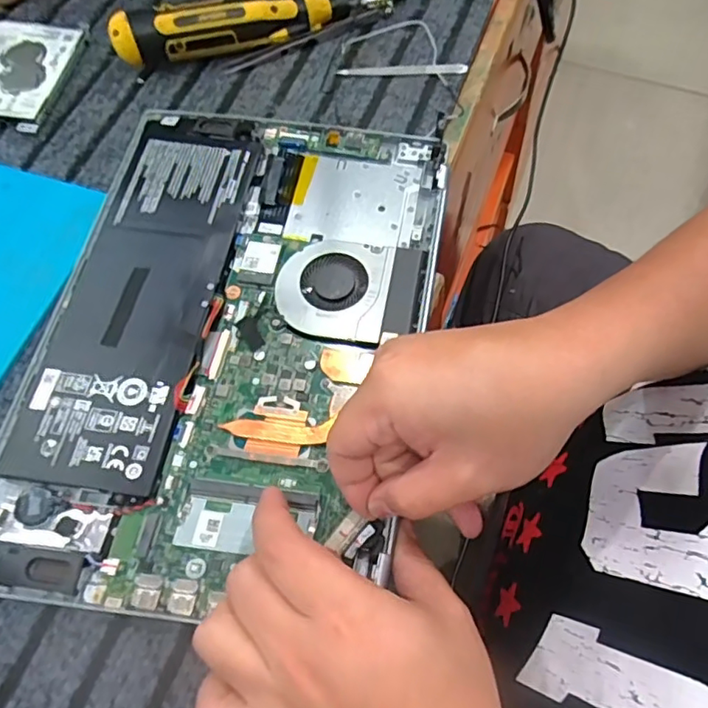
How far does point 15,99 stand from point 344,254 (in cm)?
27.8

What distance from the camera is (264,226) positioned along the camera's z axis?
392mm

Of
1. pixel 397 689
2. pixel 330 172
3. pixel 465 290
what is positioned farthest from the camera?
pixel 465 290

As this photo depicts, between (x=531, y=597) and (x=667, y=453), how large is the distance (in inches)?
5.03

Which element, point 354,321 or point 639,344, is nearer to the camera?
point 639,344

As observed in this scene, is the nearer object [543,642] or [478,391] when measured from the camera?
[478,391]

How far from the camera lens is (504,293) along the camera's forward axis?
58.6 centimetres

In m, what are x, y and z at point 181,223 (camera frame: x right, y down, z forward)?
(-0.108, -0.083, 0.393)

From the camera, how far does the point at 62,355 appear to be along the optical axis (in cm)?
35.6

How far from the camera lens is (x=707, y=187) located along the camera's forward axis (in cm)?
130.4

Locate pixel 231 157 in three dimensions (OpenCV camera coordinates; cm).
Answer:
(-8.0, -13.3, 41.4)

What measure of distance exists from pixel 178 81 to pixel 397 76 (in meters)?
0.167

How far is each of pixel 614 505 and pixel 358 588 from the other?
0.559 feet

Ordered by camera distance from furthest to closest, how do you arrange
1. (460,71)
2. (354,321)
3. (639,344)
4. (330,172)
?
(460,71) > (330,172) > (354,321) > (639,344)

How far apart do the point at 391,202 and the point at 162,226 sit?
148mm

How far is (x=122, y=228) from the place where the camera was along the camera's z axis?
0.393 meters

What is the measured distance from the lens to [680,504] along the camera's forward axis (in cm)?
27.3

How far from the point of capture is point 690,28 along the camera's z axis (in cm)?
163.9

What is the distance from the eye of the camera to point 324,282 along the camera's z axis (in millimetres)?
365

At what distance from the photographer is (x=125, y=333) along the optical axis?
0.360 metres

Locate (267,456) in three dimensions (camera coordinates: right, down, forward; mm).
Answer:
(-46, 57, 324)

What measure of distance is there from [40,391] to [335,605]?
21.8 centimetres

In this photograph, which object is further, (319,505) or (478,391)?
(319,505)
